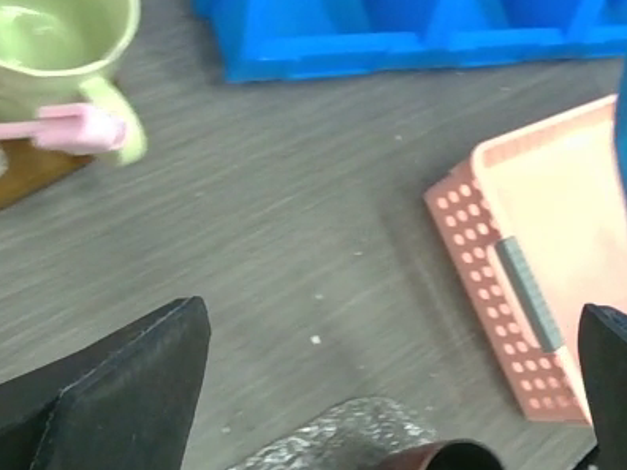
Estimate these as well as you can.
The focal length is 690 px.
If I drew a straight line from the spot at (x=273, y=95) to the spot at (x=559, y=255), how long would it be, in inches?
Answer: About 10.7 inches.
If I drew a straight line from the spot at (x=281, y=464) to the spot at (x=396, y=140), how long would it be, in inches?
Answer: About 9.9 inches.
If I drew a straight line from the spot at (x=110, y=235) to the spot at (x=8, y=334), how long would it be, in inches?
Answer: About 3.0 inches.
